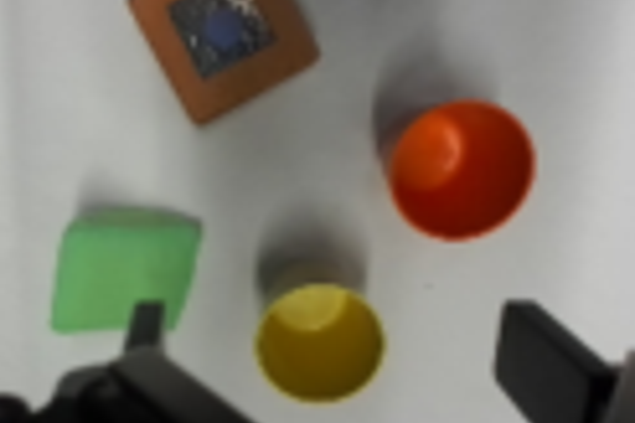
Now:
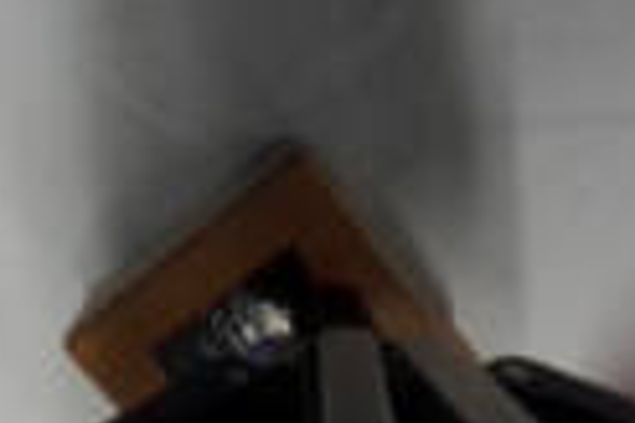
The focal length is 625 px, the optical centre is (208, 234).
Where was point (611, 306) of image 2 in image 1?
[390, 54]
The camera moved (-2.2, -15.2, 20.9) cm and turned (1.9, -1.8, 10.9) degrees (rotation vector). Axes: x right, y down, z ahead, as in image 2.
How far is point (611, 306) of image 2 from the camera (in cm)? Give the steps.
In image 1: (390, 54)
Lens distortion: small
With the camera's turn undone = (390, 54) rotated by (-1.9, 1.8, -10.9) degrees = (374, 42)
Shift in y = 42 - 306 = -264 px
Pixels from centre = 42 - 234 = -192 px
Depth = (focal length * move down - pixels from centre * move ahead) / shift = (625 * (-15.2) - (-192) * 20.9) / (-264) = (-9500 - (-4012.8)) / (-264) = -5487.2 / (-264) = 20.8 cm
